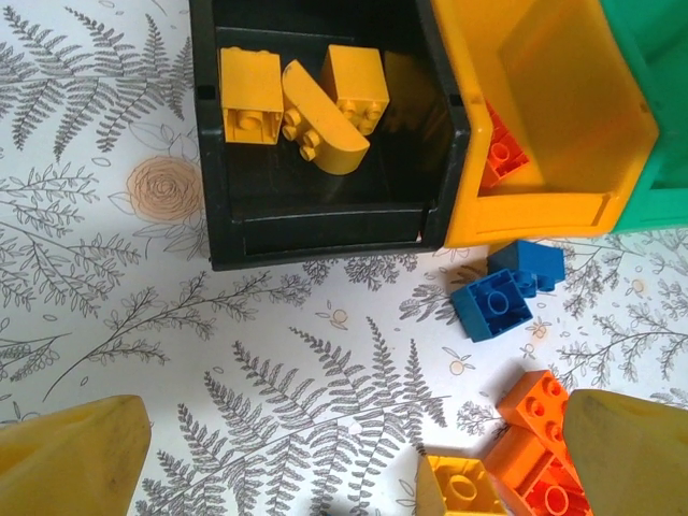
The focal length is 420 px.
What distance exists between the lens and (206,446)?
19.2 centimetres

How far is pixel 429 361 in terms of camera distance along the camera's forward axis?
0.235 meters

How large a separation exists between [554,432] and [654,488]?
0.560 ft

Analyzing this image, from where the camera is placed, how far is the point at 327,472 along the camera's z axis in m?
0.202

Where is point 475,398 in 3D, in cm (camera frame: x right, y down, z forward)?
(7.2, 7.9, 23.5)

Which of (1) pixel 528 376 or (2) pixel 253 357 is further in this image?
(1) pixel 528 376

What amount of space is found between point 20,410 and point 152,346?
0.184ft

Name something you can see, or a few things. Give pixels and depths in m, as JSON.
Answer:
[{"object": "yellow lego", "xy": [462, 489], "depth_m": 0.200}, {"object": "black container", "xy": [324, 230], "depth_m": 0.199}]

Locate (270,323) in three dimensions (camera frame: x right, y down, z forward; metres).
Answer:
(-0.040, 0.033, 0.218)

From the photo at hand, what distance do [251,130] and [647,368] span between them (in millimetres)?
293

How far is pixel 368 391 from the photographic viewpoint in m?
0.220

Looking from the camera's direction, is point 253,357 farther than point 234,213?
Yes

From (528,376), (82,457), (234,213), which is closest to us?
(82,457)

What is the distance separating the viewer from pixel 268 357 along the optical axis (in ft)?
0.697

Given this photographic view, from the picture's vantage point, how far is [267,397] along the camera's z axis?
206 mm

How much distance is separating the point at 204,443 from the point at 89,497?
12.7 centimetres

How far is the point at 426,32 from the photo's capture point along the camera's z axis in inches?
8.13

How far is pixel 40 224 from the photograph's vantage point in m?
0.203
